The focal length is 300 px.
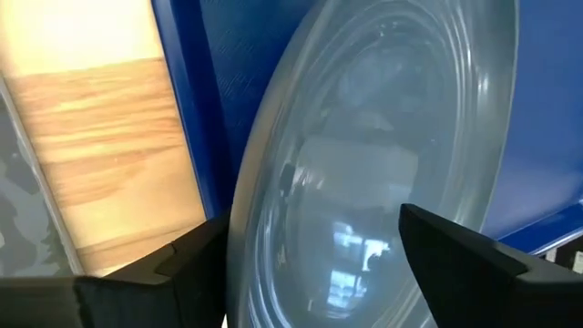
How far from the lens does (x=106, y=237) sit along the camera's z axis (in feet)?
0.530

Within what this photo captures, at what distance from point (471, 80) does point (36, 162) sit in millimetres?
245

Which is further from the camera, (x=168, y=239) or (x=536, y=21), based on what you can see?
(x=536, y=21)

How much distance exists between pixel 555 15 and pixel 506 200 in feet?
0.557

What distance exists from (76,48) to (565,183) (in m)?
0.446

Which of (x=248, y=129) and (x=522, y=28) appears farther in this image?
(x=522, y=28)

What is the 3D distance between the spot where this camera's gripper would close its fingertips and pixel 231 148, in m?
0.084

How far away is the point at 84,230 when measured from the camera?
156 mm

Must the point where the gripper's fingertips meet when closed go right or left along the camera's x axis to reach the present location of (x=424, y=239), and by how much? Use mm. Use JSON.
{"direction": "right", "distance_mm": 29}

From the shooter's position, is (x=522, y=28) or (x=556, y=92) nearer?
(x=522, y=28)

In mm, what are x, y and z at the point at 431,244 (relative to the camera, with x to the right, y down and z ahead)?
(39, 22, 85)

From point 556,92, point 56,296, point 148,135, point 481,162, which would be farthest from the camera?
point 556,92

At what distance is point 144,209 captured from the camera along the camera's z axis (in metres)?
0.165

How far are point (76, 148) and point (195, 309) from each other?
0.406 feet

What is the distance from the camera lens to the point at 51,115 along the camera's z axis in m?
0.137

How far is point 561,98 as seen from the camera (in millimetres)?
285

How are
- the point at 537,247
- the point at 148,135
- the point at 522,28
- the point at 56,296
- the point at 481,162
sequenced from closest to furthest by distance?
the point at 56,296, the point at 148,135, the point at 481,162, the point at 522,28, the point at 537,247

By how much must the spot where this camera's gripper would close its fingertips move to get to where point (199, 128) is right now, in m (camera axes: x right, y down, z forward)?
(-0.059, -0.039, 0.041)

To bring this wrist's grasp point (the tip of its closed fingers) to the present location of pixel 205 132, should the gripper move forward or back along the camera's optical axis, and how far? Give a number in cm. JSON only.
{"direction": "forward", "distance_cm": 4.6}

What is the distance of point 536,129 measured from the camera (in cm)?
28.1

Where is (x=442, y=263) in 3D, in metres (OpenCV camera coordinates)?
(0.040, 0.026, 0.080)

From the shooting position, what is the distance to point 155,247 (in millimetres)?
173

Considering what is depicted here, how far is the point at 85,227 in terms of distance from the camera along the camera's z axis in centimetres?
15.6

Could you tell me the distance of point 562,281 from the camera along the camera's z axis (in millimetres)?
50

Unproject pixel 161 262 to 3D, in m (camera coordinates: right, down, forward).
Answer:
(-0.029, 0.021, 0.064)

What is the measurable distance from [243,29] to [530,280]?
15.9 centimetres

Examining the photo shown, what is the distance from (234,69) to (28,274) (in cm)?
14.8
